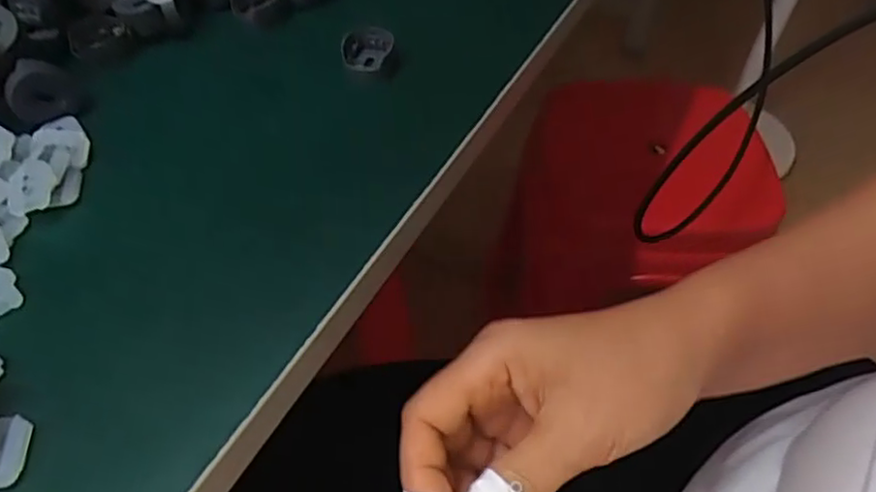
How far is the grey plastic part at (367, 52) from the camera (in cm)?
32.5
